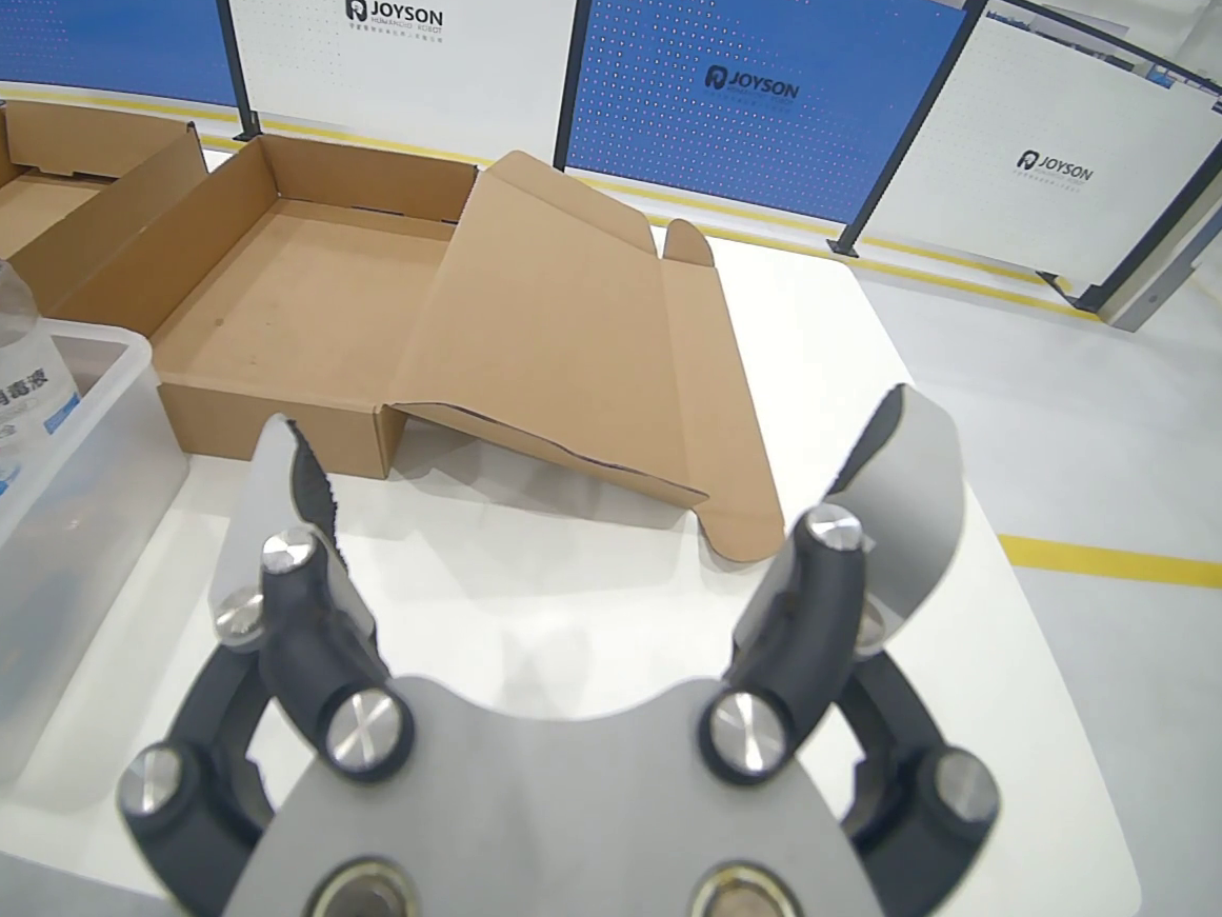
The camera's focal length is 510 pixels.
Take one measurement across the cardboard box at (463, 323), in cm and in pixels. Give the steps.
Physical span ≈ 48.1 cm
Edges: (117, 254), (744, 379)
Span in pixels = √((744 − 117)² + (379 − 254)²) = 639 px
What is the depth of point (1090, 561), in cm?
134.2
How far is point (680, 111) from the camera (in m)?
2.16
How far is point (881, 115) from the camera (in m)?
2.07
